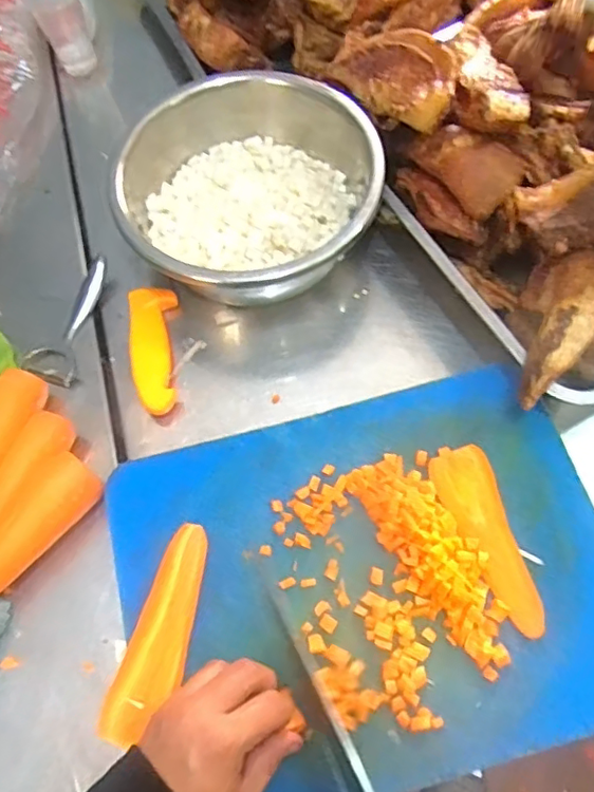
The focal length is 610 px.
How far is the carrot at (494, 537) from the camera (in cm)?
49.7
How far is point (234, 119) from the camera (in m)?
0.545
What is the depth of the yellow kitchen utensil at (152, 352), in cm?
59.5
